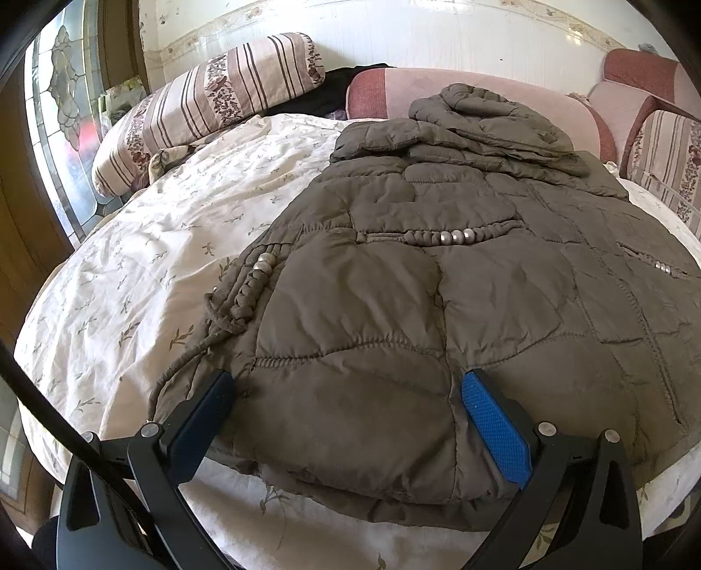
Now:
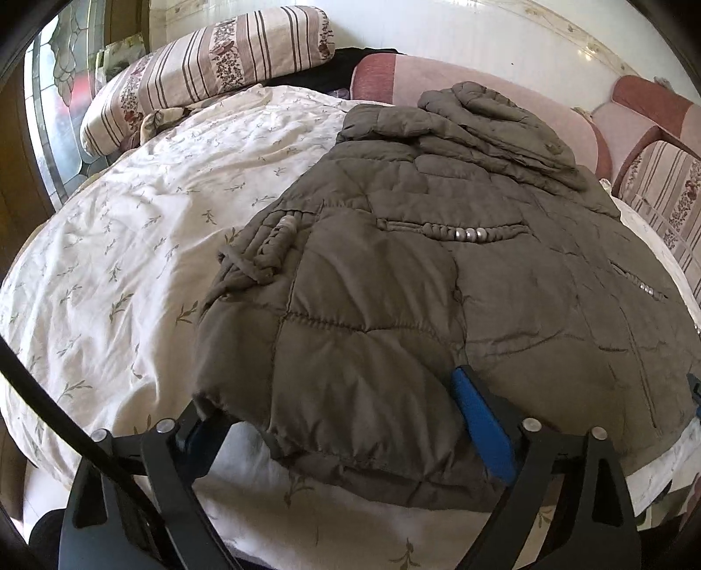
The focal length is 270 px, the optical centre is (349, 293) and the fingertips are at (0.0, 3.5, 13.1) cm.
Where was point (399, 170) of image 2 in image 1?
[385, 183]
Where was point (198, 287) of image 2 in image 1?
[191, 314]
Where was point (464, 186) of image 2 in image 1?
[453, 189]
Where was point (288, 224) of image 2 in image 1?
[262, 266]
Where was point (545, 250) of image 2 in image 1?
[540, 243]
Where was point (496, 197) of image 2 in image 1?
[487, 195]
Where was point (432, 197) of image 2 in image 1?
[417, 204]
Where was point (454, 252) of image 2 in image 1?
[439, 257]
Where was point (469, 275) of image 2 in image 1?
[451, 279]
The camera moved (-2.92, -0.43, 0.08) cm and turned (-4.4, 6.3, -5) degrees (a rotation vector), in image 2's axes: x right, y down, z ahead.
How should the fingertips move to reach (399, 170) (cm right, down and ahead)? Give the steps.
Match in image 1: (385, 183)
Lens distortion: small
Without the rotation = (385, 183) rotated by (4.4, -6.3, 5) degrees = (366, 162)
Shift in x = 366 - 399 = -33 px
Pixels from centre = 366 - 349 = 17 px
Depth = (focal length * move right - pixels from centre * move ahead) / shift = (270 * (-2.92) - 17 * 0.08) / (-33) = (-788.4 - 1.36) / (-33) = -789.76 / (-33) = 23.9 cm
Right of the camera ≈ 4.9 cm
Down from the camera ≈ -11.8 cm
From the fingertips = (right, down, depth) - fingertips = (4.9, -11.8, 23.9) - (0.0, 3.5, 13.1) = (4.9, -15.3, 10.8) cm
Between the fingers? no
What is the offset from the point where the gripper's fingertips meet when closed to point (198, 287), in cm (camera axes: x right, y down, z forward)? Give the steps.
Match in image 1: (191, 314)
Lens distortion: too large to triangulate
Depth by eye ≈ 14.4 cm
Right of the camera ≈ -9.1 cm
Down from the camera ≈ -0.3 cm
From the fingertips = (right, down, depth) - fingertips = (-9.1, -0.3, 14.4) - (0.0, 3.5, 13.1) = (-9.1, -3.8, 1.3) cm
Between the fingers? no
